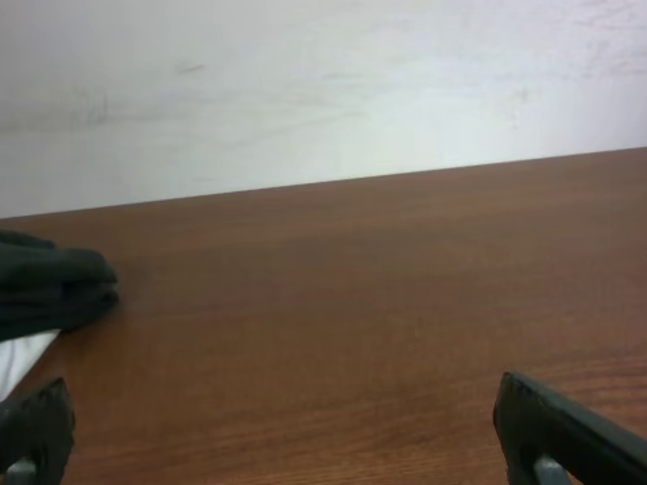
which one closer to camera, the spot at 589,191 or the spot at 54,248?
the spot at 54,248

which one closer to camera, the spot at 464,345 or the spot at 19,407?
the spot at 19,407

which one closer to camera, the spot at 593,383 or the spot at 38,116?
the spot at 593,383

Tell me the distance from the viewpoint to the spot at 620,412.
about 29.1 cm

